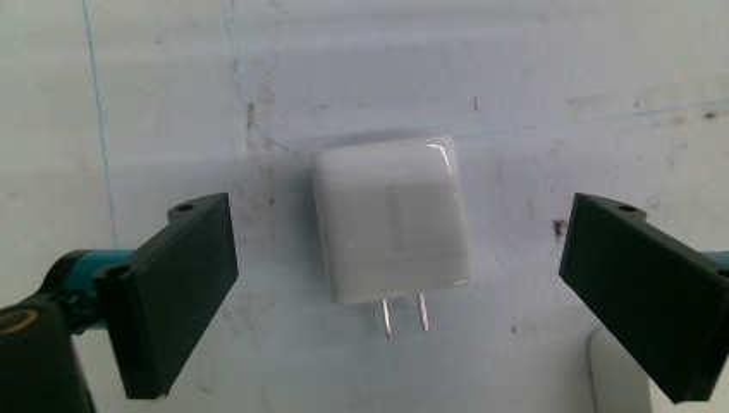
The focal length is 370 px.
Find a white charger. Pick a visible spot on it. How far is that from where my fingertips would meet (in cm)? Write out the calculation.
Where the fingertips would meet: at (396, 231), depth ≈ 11.4 cm
White charger: at (385, 183), depth ≈ 12.2 cm
Ahead = object depth - fingertip depth = 12.2 - 11.4 = 0.8 cm
Right of the fingertips ≈ -0.3 cm
Down from the fingertips ≈ -1.5 cm
Distance = √(ahead² + right² + down²) = √(0.8² + (-0.3)² + (-1.5)²) = 1.7 cm
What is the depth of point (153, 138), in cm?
13.9
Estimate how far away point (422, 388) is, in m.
0.139
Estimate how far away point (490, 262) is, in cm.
14.1
